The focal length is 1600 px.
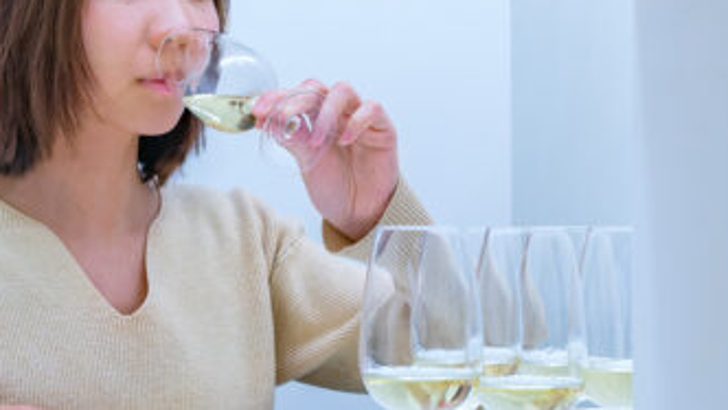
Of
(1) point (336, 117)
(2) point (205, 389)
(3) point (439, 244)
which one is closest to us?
(3) point (439, 244)

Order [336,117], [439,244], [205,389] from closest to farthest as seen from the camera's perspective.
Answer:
[439,244], [336,117], [205,389]

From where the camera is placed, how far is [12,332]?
10.2ft

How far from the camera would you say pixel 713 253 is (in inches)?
45.2

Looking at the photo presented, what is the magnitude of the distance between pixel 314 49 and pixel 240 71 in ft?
5.14

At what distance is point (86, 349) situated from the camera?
3.13 metres

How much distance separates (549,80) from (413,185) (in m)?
0.40

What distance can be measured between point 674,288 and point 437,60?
8.37 feet

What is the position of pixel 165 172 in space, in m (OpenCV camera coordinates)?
(-0.42, -0.07, 3.41)

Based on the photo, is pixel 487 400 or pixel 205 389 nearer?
pixel 487 400

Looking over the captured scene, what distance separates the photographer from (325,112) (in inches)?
102

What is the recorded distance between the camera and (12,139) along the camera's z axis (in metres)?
3.27

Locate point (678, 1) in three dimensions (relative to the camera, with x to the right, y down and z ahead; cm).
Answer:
(24, -15, 119)

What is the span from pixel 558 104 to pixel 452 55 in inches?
10.9

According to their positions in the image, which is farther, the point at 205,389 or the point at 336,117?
the point at 205,389

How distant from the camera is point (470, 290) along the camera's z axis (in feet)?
3.56

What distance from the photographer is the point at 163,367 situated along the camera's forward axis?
10.5ft

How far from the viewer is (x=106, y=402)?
314cm

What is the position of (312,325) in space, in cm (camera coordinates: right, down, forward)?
(-11, 26, 344)

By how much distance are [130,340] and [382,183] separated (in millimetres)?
609

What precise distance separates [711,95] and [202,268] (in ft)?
7.41

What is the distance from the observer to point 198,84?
6.83 ft

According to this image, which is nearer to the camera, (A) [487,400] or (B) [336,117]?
(A) [487,400]
